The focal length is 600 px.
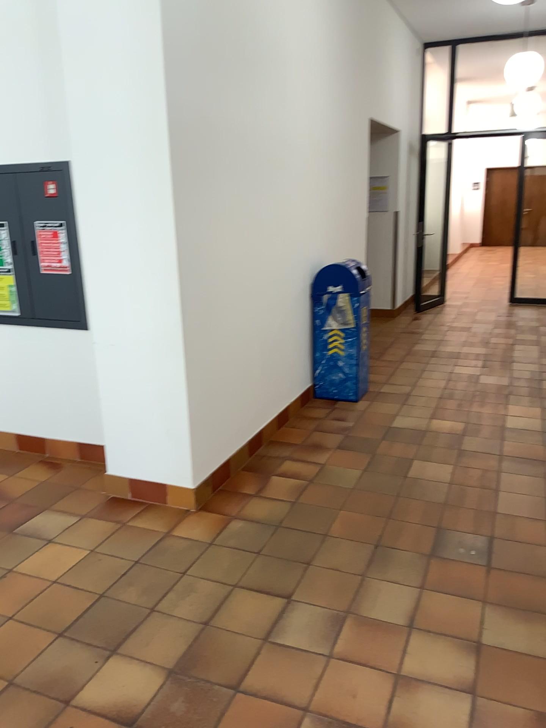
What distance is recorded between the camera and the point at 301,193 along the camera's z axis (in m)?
4.29

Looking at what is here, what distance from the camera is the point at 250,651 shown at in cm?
218

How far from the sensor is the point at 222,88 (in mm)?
3086

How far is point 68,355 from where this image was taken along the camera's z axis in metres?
3.77

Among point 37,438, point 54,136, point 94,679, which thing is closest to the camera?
point 94,679

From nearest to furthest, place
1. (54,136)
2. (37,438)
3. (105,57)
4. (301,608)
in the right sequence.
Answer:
(301,608), (105,57), (54,136), (37,438)

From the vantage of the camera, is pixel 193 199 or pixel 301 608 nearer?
pixel 301 608

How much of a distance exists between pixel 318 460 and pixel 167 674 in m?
1.80

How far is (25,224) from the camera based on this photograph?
3.62 meters

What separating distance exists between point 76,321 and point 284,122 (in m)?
1.83

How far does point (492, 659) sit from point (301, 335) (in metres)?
2.74

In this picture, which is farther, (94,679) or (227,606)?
(227,606)

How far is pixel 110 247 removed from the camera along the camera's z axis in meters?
3.01

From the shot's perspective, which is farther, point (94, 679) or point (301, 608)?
point (301, 608)

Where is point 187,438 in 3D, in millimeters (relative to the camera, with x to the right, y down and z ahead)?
(-431, 420, 3096)

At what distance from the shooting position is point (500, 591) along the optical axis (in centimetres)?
247

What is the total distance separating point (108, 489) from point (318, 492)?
118 cm

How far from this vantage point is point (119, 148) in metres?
2.84

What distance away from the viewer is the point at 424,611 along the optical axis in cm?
236

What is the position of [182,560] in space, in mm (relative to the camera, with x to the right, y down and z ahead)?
(-406, 923, 2732)

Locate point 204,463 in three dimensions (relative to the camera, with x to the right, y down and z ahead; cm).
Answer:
(-36, 58, 328)

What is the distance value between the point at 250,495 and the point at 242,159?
1.85 metres

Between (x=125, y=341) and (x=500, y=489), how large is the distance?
7.09 ft
